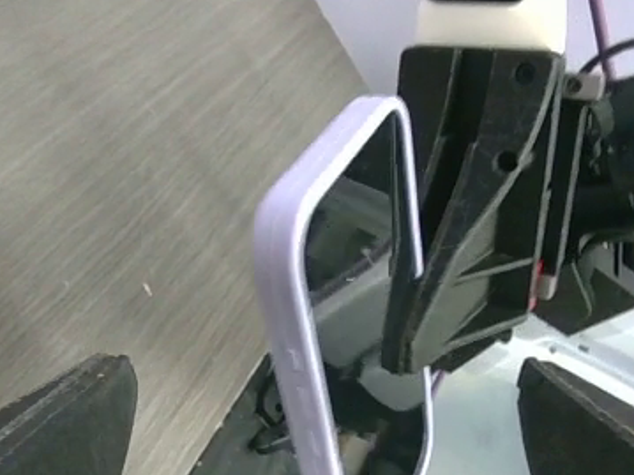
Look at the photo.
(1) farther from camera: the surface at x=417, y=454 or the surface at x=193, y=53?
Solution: Between the surface at x=193, y=53 and the surface at x=417, y=454, the one that lies farther from the camera is the surface at x=193, y=53.
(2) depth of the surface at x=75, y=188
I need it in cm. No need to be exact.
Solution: In this image, the depth of the surface at x=75, y=188 is roughly 42 centimetres.
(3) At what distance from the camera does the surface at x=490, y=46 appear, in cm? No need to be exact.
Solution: The camera sees the surface at x=490, y=46 at a depth of 27 centimetres.
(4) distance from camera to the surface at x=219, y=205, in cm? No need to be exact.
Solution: The distance from the camera to the surface at x=219, y=205 is 50 centimetres.
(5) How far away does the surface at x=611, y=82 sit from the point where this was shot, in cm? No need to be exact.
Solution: Looking through the camera, the surface at x=611, y=82 is about 32 centimetres away.
